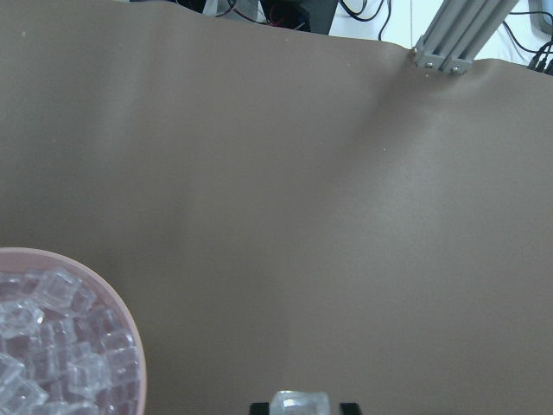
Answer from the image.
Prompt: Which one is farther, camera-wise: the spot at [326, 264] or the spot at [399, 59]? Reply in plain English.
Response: Looks like the spot at [399, 59].

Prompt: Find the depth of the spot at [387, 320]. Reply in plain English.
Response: About 34.6 centimetres.

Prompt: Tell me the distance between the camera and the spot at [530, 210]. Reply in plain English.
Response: It's about 40.9 centimetres away.

